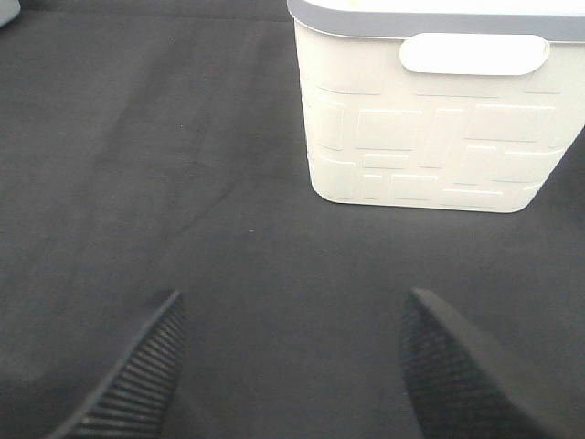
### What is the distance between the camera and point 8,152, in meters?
about 0.445 meters

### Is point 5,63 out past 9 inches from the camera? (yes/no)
yes

